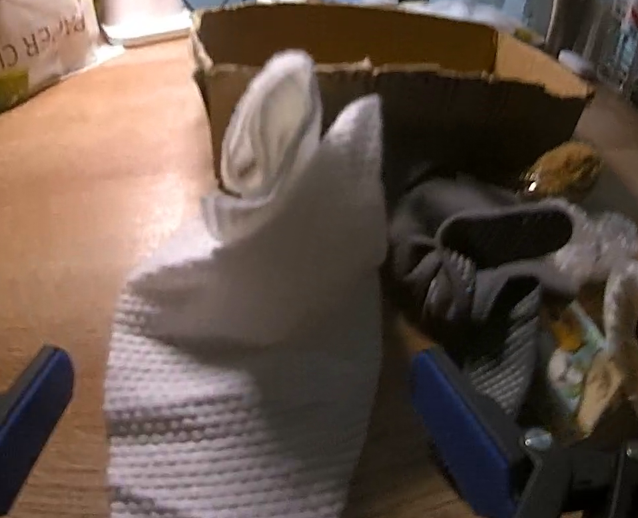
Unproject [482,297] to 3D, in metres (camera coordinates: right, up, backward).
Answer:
(0.063, -0.015, -0.148)

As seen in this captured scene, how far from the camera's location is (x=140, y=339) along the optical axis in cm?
14.4

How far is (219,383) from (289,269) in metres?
0.048

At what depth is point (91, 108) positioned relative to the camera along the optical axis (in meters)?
0.255

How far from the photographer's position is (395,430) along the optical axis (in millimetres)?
140

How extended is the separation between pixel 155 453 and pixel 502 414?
0.350 ft

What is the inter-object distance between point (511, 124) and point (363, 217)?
0.142 metres

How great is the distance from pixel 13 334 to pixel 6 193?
0.104 m

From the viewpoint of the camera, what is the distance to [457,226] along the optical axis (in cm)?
16.1

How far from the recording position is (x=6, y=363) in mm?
126

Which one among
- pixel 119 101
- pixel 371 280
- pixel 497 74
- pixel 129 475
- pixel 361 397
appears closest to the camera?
pixel 129 475

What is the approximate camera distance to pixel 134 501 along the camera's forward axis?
0.349 ft

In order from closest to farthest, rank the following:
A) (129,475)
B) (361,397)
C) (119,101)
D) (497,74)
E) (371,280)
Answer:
(129,475)
(361,397)
(371,280)
(119,101)
(497,74)

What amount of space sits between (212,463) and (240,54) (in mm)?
265

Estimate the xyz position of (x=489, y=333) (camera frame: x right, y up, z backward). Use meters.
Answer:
(0.068, -0.029, -0.148)

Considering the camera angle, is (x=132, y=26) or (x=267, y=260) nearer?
(x=267, y=260)

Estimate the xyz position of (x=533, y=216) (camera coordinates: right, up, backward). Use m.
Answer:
(0.084, 0.015, -0.141)

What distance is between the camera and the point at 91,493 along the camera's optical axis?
0.105m

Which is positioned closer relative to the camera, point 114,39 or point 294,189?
point 294,189

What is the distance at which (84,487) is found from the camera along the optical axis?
0.106 meters

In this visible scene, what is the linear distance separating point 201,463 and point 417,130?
7.41 inches

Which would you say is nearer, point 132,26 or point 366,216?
point 366,216

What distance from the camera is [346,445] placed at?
0.130 metres
